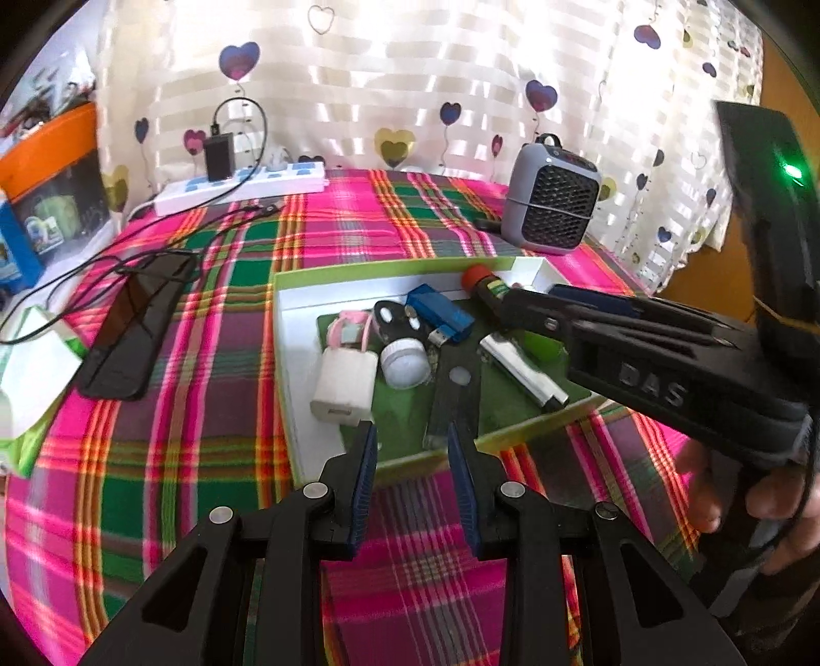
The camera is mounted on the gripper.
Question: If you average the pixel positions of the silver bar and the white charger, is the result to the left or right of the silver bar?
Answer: Left

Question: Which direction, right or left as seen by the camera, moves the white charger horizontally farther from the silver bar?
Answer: Left

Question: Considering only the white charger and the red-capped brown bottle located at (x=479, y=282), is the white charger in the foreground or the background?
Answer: The foreground

